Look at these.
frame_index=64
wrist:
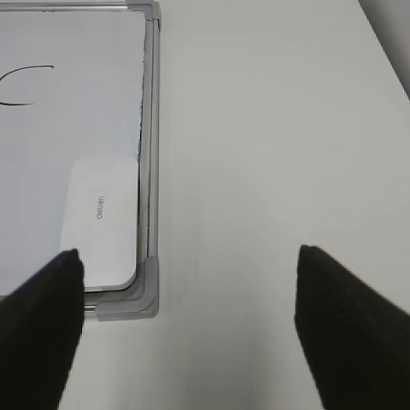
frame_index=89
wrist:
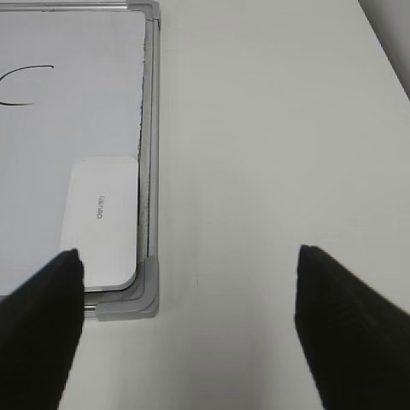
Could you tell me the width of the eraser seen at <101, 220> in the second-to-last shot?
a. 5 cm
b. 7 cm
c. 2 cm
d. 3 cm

b

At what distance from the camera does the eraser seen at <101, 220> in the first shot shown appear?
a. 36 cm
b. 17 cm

a

